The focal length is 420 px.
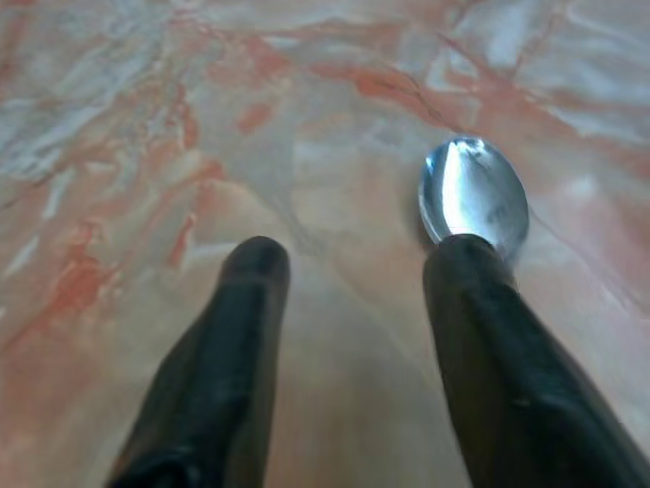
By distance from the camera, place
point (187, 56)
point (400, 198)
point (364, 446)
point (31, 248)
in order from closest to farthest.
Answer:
point (364, 446) < point (400, 198) < point (31, 248) < point (187, 56)

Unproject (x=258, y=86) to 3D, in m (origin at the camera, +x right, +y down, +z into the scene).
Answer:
(-0.045, -0.099, 0.262)

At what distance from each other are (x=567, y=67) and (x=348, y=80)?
0.395 ft

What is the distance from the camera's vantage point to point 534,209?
17.1cm

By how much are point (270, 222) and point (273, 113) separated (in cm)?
8.3

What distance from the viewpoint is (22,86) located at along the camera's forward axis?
1.059 feet

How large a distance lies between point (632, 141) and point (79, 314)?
259 millimetres

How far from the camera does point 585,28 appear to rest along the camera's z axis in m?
0.240

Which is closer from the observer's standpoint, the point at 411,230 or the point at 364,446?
the point at 364,446

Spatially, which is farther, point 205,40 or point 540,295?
point 205,40

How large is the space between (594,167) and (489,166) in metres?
0.049

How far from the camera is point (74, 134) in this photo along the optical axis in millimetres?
268

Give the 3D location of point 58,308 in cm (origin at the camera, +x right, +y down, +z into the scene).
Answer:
(-12.3, 3.0, 18.6)

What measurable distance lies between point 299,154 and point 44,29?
336 millimetres

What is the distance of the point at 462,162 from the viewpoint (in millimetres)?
173

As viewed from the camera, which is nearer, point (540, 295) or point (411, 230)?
point (540, 295)

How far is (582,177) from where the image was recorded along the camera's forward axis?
0.177 m

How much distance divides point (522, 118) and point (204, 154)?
16.9 centimetres

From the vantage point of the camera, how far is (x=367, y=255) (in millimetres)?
172

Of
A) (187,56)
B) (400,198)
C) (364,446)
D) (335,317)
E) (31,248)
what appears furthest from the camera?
(187,56)

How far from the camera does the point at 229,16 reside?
33.1 cm

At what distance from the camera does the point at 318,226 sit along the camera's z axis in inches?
7.32

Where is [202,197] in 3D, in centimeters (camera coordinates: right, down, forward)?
(-6.5, -2.3, 21.1)
